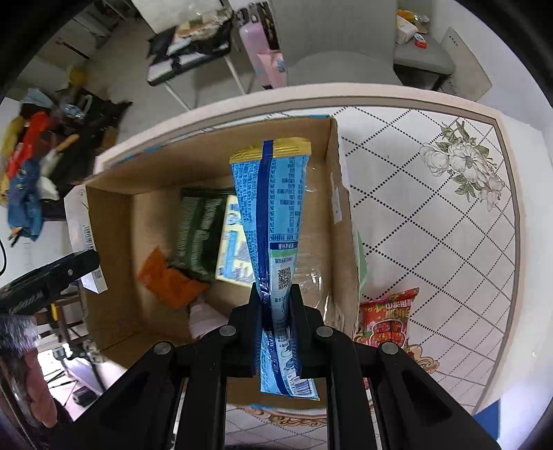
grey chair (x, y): x=346, y=66
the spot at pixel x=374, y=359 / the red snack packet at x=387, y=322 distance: 19.3 cm.
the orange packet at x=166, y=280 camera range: 23.6 cm.
